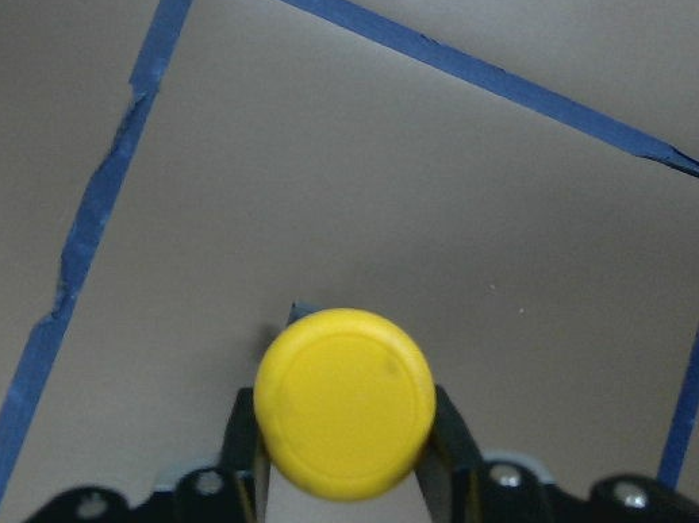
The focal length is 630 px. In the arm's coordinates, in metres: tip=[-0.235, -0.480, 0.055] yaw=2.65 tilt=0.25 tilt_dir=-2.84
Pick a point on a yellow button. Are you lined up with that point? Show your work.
Yellow button: at (345, 397)
Spot straight below the gripper: (339, 429)
Offset right in the image ~ -0.003 m
Offset up in the image ~ 0.011 m
Image right, in the arm's axes = (cos(yaw), sin(yaw)) = (cos(2.65), sin(2.65)) = (-0.882, 0.472)
Image up, in the arm's axes = (-sin(yaw), cos(yaw)) = (-0.472, -0.882)
Move = offset right * image right + offset up * image up = -0.003 * (-0.882, 0.472) + 0.011 * (-0.472, -0.882) = (-0.003, -0.011) m
Goal = tip + move = (-0.235, -0.480) + (-0.003, -0.011) = (-0.238, -0.491) m
Distance to move = sqrt((-0.003)**2 + (-0.011)**2) = 0.011 m
Lined up (within 0.02 m)? 0.011 < 0.02, so yes
